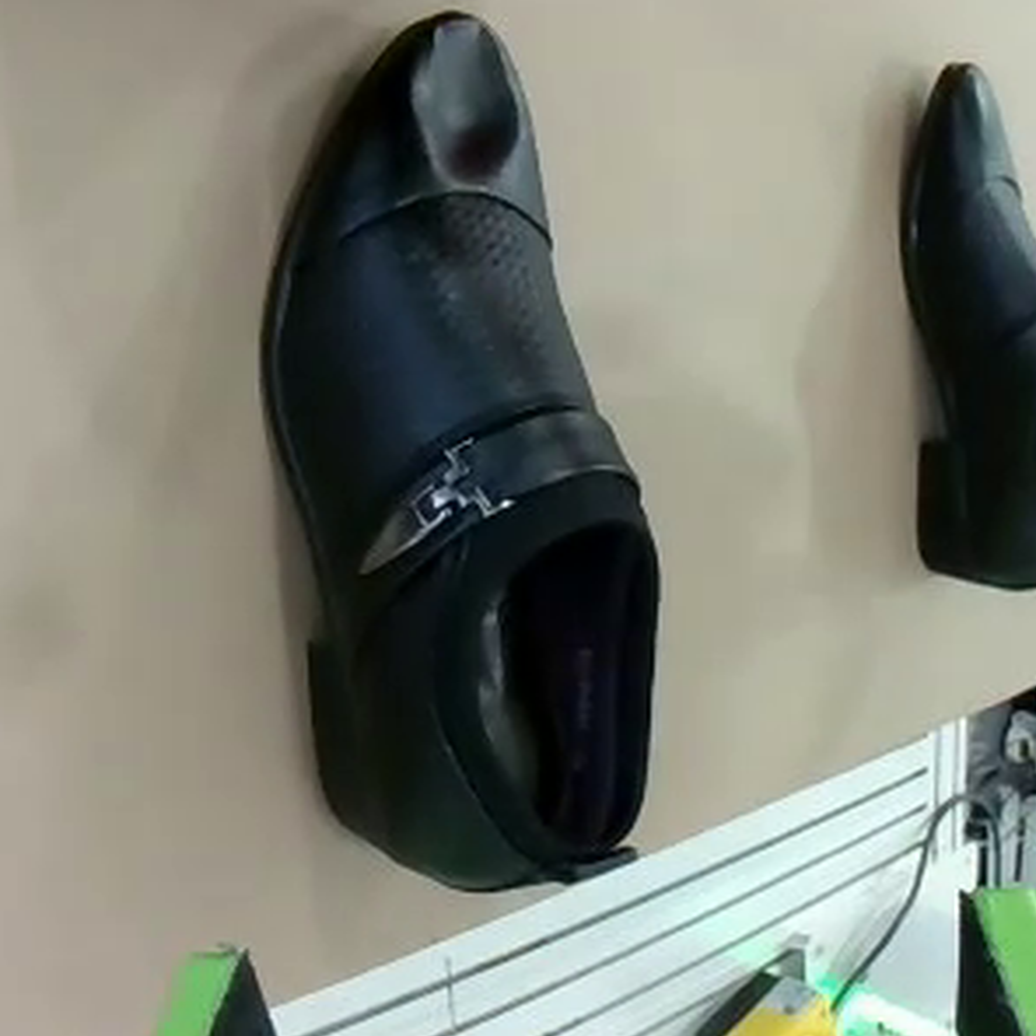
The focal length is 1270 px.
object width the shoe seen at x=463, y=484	99 millimetres
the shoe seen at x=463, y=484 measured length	260 millimetres
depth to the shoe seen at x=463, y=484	345 millimetres
